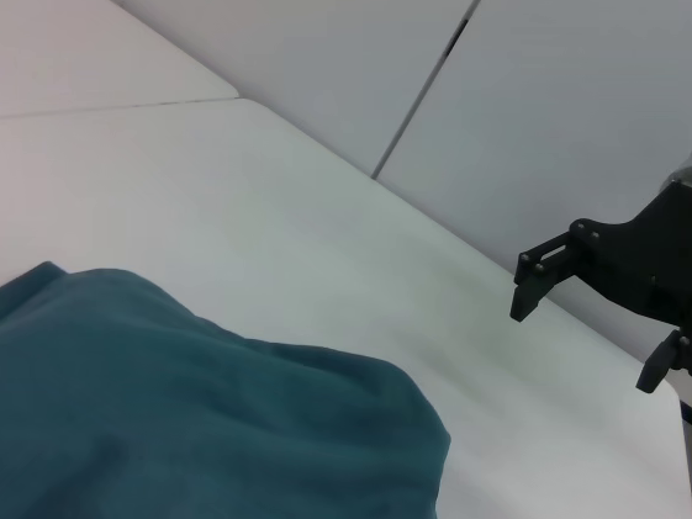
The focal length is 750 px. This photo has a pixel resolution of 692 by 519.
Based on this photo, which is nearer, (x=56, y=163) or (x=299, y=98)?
(x=56, y=163)

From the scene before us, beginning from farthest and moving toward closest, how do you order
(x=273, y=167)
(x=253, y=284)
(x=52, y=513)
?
(x=273, y=167) > (x=253, y=284) > (x=52, y=513)

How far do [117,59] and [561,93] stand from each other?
449mm

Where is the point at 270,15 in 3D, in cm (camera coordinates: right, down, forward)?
(-8.5, -27.8, 86.5)

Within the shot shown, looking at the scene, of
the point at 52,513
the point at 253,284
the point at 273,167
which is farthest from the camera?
the point at 273,167

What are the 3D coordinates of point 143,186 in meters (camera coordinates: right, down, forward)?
(-0.150, -0.054, 0.564)

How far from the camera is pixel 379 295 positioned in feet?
2.012

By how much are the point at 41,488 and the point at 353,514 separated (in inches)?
5.80

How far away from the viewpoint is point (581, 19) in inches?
29.28

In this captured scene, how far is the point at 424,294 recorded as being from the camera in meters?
0.662

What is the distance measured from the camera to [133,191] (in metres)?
0.551

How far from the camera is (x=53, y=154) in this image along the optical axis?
0.537m

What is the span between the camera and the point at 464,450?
48.6 centimetres

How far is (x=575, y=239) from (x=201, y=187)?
303 mm

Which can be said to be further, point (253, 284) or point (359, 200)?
point (359, 200)

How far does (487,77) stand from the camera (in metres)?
0.791

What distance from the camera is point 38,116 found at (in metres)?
0.575

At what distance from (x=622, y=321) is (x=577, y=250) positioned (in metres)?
0.384

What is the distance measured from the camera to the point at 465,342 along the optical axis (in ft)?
2.045

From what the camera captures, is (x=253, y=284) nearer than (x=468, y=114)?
Yes

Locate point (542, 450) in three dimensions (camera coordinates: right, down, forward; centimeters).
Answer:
(14.0, 13.7, 53.7)

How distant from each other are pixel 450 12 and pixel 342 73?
13.6 cm

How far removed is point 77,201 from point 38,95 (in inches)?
6.11
